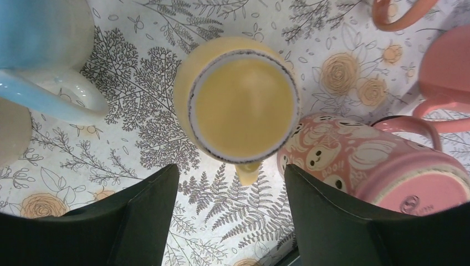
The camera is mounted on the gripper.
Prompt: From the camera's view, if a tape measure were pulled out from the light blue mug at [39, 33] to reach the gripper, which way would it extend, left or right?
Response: right

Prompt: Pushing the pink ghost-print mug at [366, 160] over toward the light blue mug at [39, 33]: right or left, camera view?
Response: left

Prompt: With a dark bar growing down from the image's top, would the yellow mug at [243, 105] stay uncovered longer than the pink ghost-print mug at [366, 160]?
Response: no

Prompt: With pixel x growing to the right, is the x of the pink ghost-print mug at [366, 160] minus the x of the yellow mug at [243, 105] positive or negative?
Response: positive

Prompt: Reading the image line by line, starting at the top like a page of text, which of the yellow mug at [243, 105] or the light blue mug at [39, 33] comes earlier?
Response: the light blue mug

